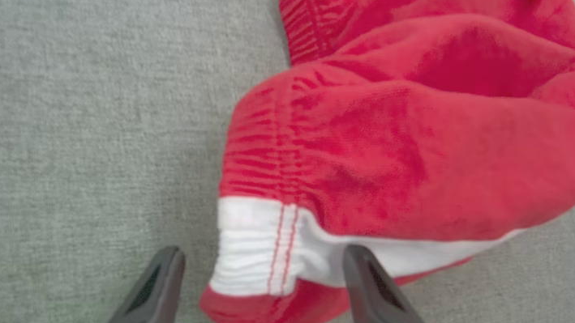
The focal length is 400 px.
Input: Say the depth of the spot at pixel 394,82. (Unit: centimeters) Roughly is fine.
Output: 10 cm.
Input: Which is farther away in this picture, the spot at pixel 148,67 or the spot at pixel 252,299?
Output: The spot at pixel 148,67.
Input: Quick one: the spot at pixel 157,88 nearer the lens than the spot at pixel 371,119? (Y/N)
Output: N.
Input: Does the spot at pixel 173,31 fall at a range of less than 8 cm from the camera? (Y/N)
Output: N.
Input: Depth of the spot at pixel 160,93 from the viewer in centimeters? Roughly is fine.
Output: 13 cm.
